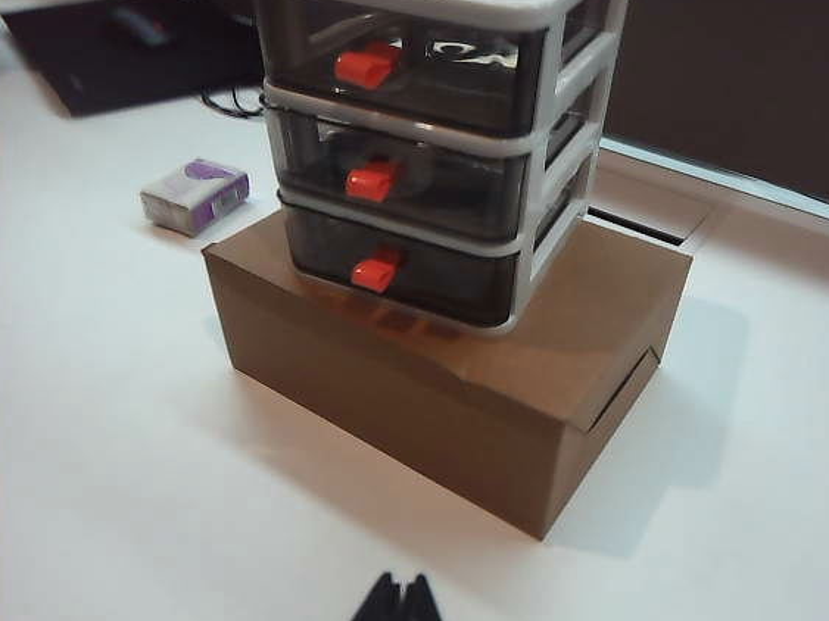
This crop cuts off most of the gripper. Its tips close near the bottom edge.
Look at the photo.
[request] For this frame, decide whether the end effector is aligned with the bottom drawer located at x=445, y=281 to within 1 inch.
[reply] No
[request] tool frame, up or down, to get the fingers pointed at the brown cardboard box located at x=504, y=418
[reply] The gripper should go down.
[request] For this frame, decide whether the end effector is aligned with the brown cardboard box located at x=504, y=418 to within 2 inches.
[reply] No
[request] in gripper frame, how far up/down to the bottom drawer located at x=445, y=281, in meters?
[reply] Go 0.063 meters down.
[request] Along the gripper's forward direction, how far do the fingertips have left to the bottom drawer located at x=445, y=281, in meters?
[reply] Still 0.231 meters.
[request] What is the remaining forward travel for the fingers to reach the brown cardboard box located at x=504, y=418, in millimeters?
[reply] Still 190 millimeters.
